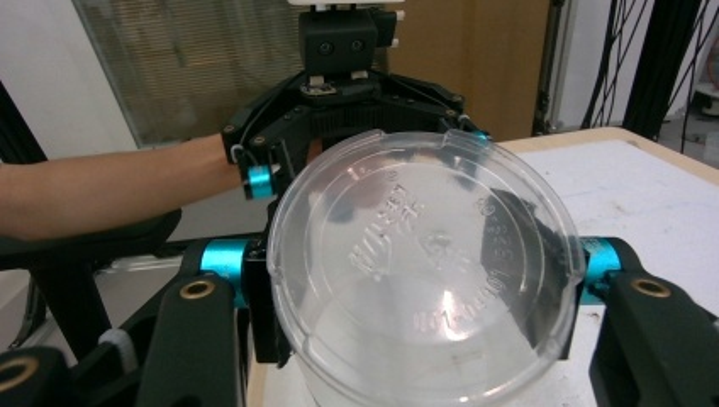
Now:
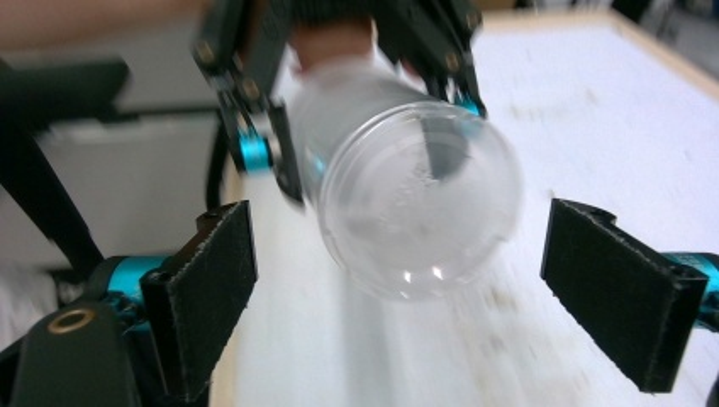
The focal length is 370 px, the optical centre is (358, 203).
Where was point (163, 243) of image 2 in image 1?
hidden
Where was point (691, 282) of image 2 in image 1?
on the gripper
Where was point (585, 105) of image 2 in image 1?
[616, 216]
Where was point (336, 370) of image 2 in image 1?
out of view
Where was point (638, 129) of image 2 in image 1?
[680, 237]
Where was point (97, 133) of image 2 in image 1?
[149, 261]
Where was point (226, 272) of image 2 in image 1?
on the gripper
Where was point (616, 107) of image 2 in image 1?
[649, 216]
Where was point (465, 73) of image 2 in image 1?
moved
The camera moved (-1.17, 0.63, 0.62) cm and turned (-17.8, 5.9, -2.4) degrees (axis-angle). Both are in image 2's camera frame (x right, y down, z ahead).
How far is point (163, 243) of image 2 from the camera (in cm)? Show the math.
Same point in image 1: hidden, so can't triangulate
Estimated depth ≈ 104.0 cm
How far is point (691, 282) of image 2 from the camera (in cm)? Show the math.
Same point in image 1: it moves with the camera, so can't triangulate
Estimated depth ≈ 6.1 cm
